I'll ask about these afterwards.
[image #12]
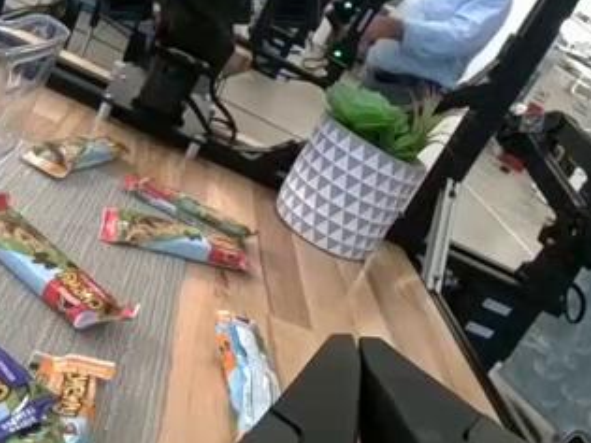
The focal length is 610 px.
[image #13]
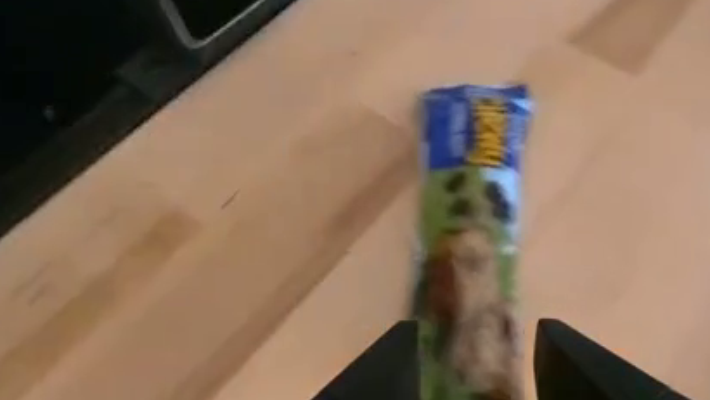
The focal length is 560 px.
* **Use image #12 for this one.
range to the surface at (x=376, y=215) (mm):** 659
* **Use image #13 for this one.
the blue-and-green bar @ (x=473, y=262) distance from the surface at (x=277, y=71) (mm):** 117
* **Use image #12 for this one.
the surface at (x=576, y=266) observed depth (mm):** 873
